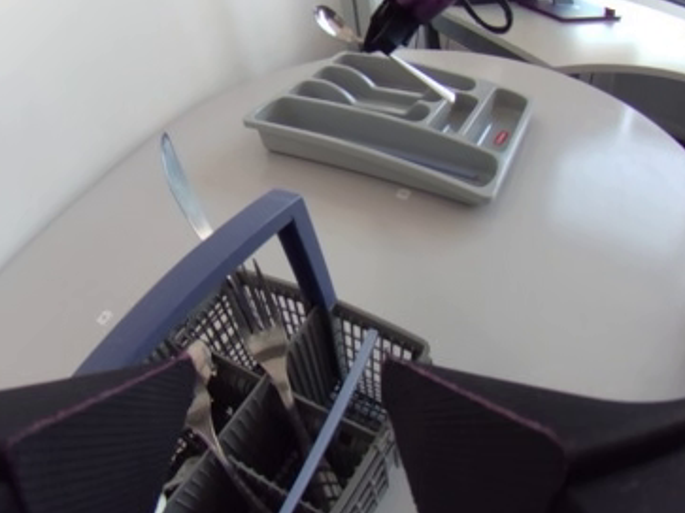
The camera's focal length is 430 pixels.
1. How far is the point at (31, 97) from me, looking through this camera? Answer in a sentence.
It's 19.2 inches away.
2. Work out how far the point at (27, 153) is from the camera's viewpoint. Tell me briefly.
Approximately 20.1 inches.
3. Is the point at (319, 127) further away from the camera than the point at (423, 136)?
yep
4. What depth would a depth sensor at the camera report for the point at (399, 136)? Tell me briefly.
Maybe 21.7 inches.
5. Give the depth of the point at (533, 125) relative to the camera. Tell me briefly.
Roughly 23.5 inches from the viewpoint.
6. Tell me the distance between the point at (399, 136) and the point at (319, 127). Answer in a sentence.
I get 5.1 inches.
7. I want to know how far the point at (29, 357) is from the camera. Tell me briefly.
15.2 inches, roughly.
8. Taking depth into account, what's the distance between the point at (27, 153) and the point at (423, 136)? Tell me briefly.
Roughly 23.0 inches in a straight line.
